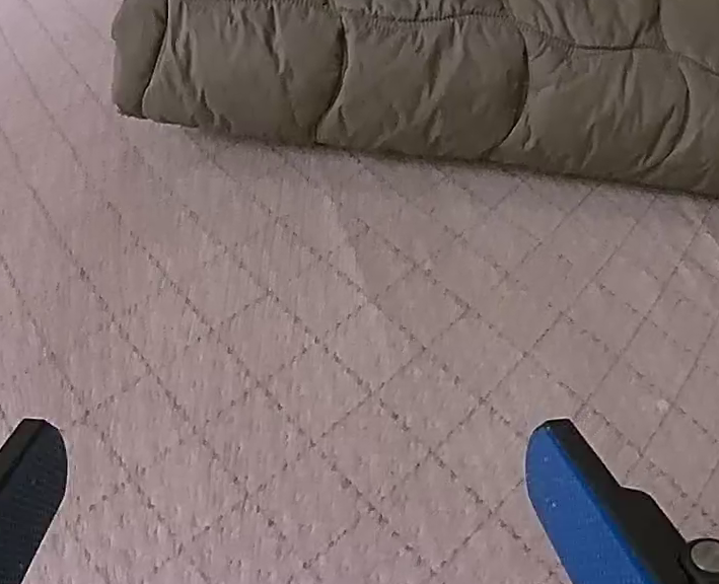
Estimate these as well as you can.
What distance is the point at (x=462, y=312) from the camera at?
(1) 66 millimeters
(2) 288 millimeters
(3) 137 millimeters
2
the point at (x=227, y=163) further from lens than the point at (x=500, y=518)
(1) Yes
(2) No
1
How much larger is the depth of the point at (x=299, y=409) than that of the point at (x=92, y=511)?
(1) 34 millimeters
(2) 19 millimeters
1
How far away from the viewer does the point at (x=43, y=158) sit?
(1) 589 millimeters
(2) 193 millimeters
(3) 337 millimeters
(4) 110 millimeters
3
